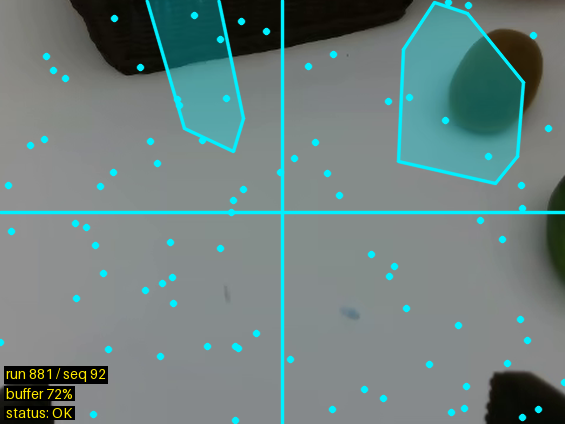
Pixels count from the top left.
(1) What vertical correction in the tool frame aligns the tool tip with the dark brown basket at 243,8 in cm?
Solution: Relative to where the jaws point in the wrist view, the dark brown basket at 243,8 is 1.8 centimeters up.
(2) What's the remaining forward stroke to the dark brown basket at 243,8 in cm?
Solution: The approach-axis offset between the TCP and the dark brown basket at 243,8 is 40.7 centimeters.
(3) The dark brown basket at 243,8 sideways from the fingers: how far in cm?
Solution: The lateral shift required before the jaws line up with the dark brown basket at 243,8 is 0.5 centimeters to the left.
